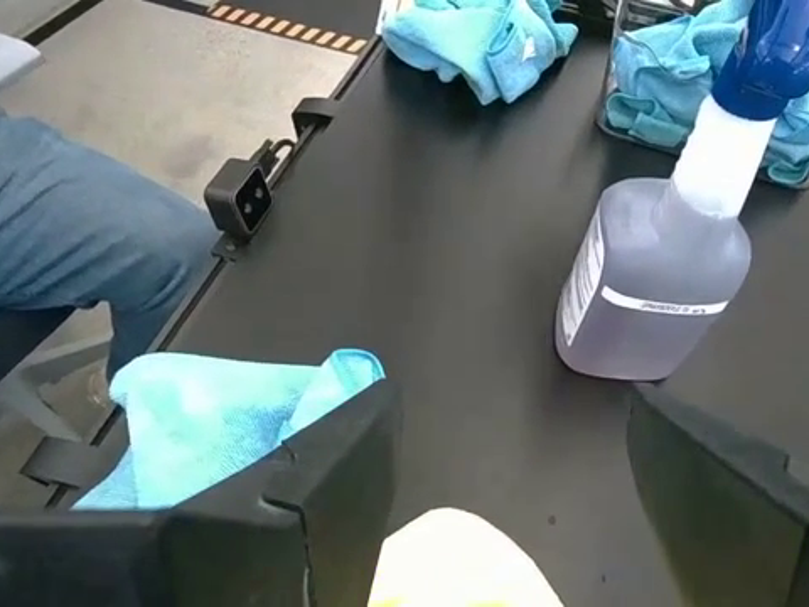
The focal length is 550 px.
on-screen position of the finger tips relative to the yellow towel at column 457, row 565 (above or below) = above
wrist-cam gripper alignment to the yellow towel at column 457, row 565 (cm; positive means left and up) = 2, -13
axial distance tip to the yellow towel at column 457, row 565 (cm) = 8
